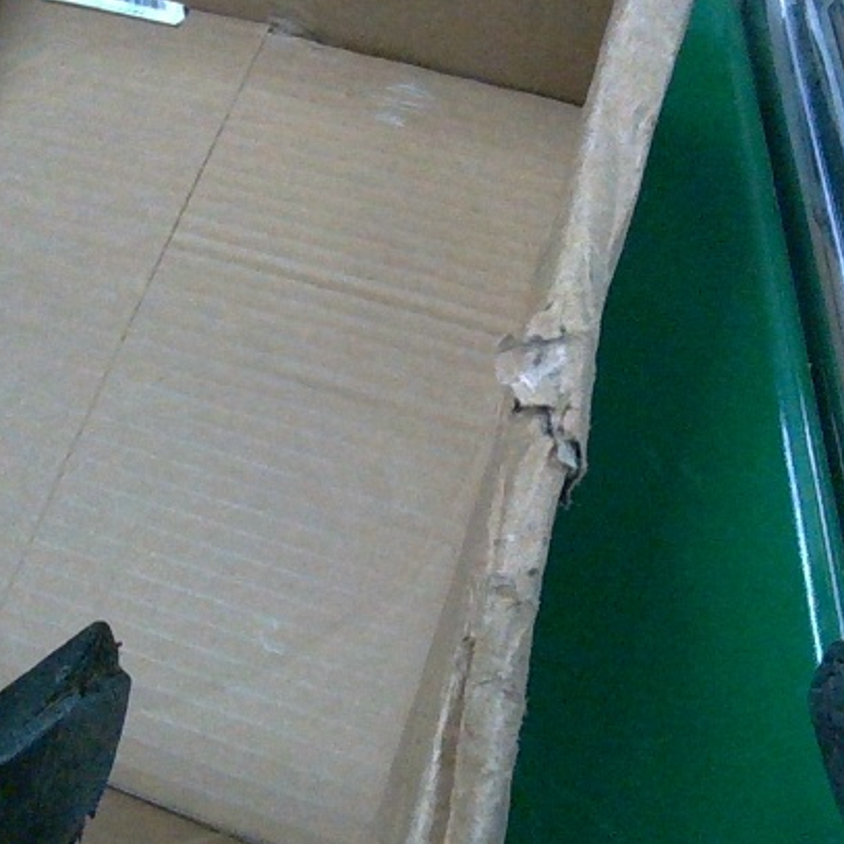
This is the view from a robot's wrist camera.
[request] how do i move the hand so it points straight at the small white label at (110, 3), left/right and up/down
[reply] 13.6 centimetres to the left, then 6.6 centimetres up
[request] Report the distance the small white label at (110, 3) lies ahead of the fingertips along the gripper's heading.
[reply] 33.6 centimetres
